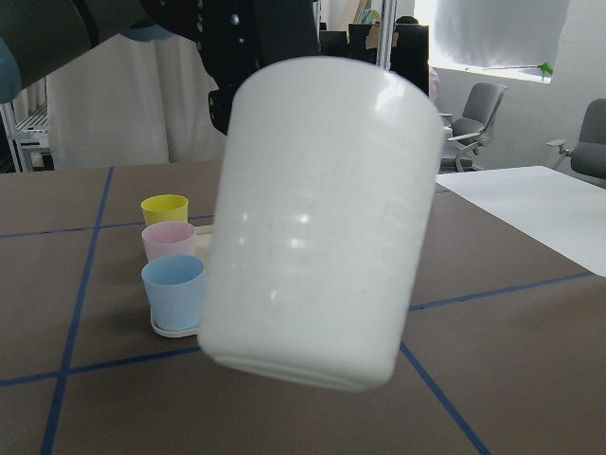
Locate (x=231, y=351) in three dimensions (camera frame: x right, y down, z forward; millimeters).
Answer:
(-21, 37, 129)

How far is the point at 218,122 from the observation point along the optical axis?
31.4 cm

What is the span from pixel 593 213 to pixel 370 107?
1.35m

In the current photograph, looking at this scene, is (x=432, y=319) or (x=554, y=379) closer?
(x=554, y=379)

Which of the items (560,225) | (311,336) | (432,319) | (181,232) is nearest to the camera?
(311,336)

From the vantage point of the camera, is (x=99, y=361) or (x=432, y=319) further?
(x=432, y=319)

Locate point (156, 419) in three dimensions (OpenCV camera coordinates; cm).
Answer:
(-15.0, 19.7, 44.5)

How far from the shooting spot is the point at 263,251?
0.428ft

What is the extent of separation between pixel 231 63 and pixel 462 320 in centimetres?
48.8

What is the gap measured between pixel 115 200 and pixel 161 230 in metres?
0.39

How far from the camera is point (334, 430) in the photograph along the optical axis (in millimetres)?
437

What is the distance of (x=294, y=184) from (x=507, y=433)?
1.410 ft

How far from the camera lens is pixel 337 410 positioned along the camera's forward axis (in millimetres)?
460

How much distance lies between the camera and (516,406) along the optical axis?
47.0 cm

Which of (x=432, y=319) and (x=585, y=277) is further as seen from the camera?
(x=585, y=277)

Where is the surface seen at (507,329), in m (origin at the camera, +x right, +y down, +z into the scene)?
(0.274, 0.139, 0.588)

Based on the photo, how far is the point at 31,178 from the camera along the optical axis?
1.09 metres

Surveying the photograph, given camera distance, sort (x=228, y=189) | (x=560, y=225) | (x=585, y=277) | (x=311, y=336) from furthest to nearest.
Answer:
(x=560, y=225) > (x=585, y=277) > (x=228, y=189) > (x=311, y=336)

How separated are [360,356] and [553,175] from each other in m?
1.66

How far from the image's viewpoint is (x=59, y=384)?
484mm

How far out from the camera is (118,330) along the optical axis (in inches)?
22.47

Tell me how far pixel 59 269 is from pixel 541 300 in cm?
75.0

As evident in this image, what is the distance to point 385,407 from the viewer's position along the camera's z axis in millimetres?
465
